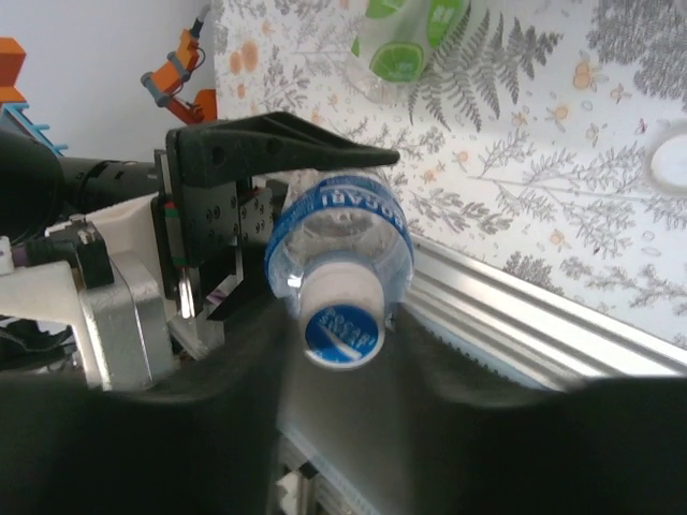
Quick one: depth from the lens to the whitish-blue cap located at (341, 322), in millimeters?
134mm.

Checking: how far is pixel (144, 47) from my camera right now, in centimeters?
63.2cm.

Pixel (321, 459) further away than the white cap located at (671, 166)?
Yes.

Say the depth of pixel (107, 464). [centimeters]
4.0cm.

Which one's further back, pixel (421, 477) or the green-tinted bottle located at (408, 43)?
The green-tinted bottle located at (408, 43).

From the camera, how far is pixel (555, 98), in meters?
0.311m.

